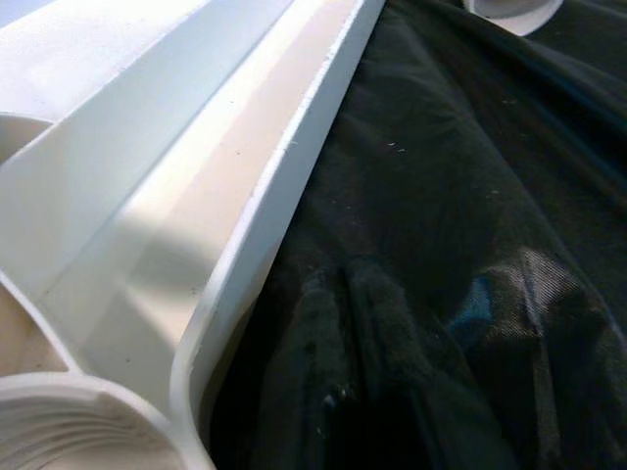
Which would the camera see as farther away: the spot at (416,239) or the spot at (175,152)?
The spot at (175,152)
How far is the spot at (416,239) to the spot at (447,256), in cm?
Approx. 1.1 cm
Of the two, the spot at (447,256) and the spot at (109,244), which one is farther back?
The spot at (109,244)
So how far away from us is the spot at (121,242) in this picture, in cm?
Approx. 15.1 cm
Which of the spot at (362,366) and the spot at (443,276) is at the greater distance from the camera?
The spot at (443,276)
